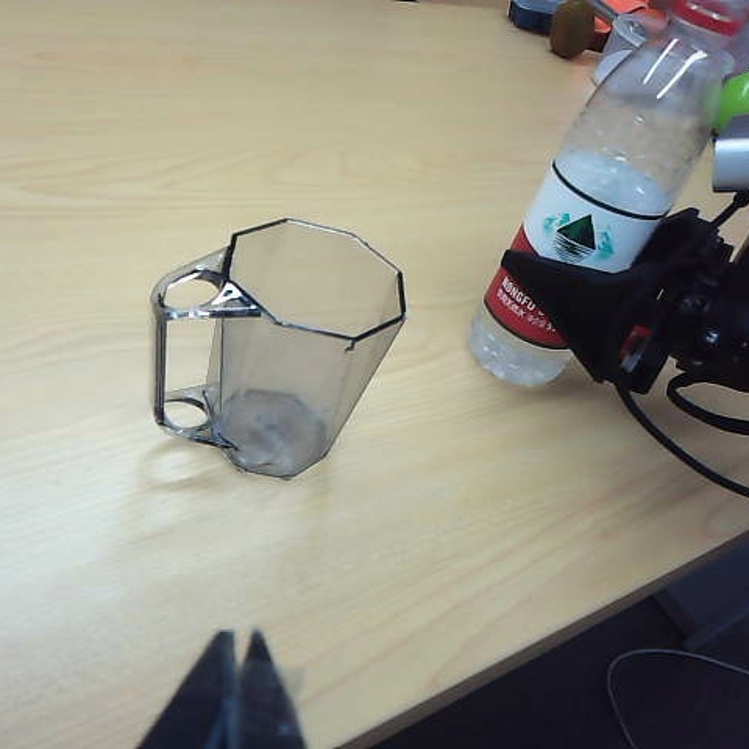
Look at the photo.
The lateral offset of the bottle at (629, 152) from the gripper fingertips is 161 mm to the right.
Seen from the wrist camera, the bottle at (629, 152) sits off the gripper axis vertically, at 8 mm up.
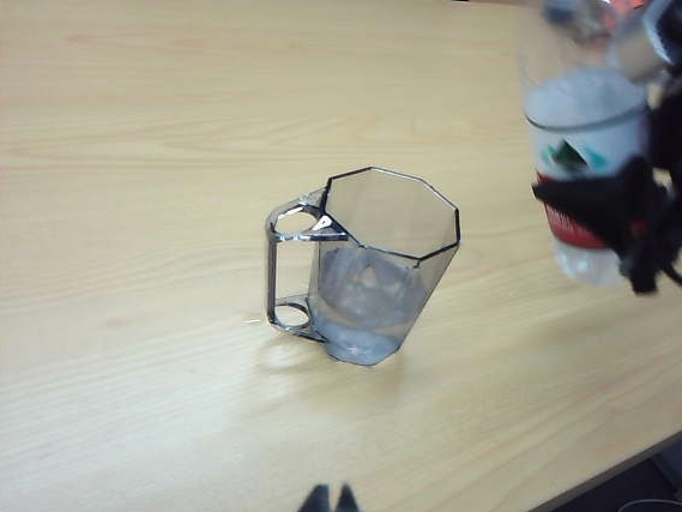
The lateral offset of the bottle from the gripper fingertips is 111 mm to the right.
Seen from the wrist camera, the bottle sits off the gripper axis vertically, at 21 mm up.
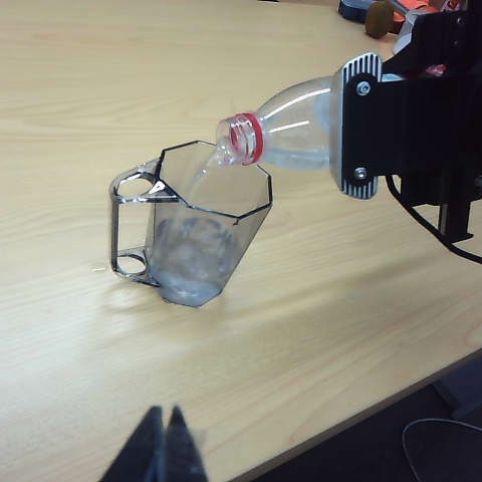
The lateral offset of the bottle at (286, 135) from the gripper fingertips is 55 mm to the right.
